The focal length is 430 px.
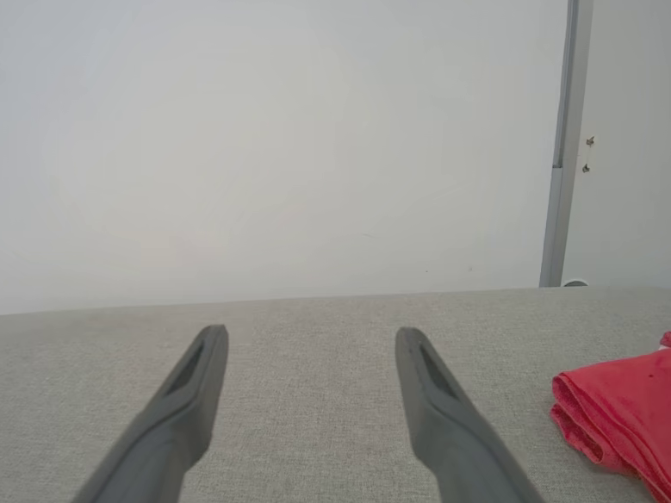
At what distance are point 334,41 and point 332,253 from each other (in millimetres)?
263

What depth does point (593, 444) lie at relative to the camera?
0.792 ft

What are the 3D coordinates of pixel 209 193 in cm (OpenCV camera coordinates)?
(-16.2, -7.5, 53.9)

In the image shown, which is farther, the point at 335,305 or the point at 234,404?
the point at 335,305

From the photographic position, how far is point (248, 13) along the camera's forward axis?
47.5 centimetres

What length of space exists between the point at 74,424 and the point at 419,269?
0.46m

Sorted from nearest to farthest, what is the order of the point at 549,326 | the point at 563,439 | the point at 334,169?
the point at 563,439 < the point at 549,326 < the point at 334,169

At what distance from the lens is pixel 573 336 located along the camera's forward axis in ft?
1.17

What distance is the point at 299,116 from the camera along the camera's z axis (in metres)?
0.52

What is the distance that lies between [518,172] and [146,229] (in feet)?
1.64

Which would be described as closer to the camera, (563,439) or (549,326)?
(563,439)

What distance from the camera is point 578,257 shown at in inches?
24.69

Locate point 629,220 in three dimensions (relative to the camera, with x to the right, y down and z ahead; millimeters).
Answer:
(401, -42, 603)

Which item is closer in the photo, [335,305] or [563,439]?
[563,439]

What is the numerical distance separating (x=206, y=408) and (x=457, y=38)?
54.1 cm

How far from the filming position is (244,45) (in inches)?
19.12

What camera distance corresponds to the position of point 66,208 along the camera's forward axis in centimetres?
52.5

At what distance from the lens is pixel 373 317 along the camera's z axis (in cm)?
41.5

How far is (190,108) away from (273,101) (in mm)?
99

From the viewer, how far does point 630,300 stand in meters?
0.41

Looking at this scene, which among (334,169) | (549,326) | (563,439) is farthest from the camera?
(334,169)

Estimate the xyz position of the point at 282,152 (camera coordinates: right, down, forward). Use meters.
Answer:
(-0.066, -0.124, 0.532)
